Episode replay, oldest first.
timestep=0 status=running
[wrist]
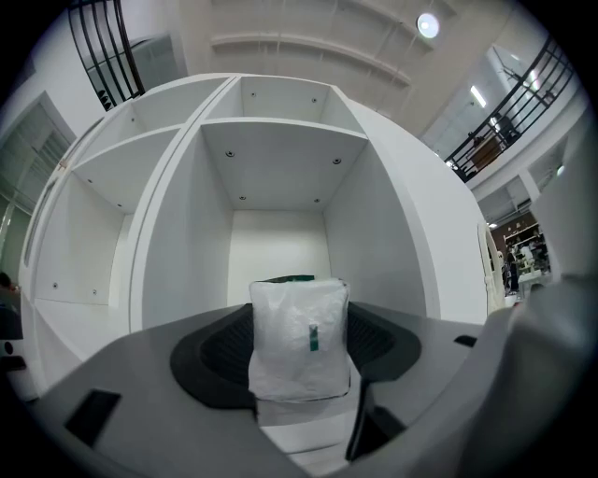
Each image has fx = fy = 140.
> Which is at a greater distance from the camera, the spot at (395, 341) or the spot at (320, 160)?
The spot at (320, 160).
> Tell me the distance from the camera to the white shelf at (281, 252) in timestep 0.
0.349 meters.
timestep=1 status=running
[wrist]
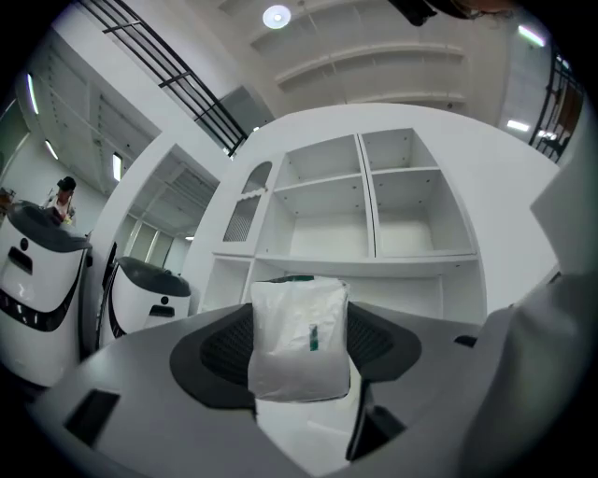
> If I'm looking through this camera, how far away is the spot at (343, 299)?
0.084 meters.
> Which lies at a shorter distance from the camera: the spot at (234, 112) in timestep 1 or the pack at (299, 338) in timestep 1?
The pack at (299, 338) in timestep 1.
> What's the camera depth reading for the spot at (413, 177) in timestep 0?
0.591 meters.
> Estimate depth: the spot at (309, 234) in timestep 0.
0.377 meters.
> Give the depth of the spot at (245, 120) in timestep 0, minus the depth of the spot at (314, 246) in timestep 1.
-0.543 meters.
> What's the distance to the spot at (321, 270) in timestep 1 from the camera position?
0.520 meters.
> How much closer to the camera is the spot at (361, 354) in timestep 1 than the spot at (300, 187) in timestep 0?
0.231 meters.
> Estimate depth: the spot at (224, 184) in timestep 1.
1.572 meters.
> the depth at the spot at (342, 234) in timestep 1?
0.657 meters.
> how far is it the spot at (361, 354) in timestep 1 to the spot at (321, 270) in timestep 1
0.461 meters.
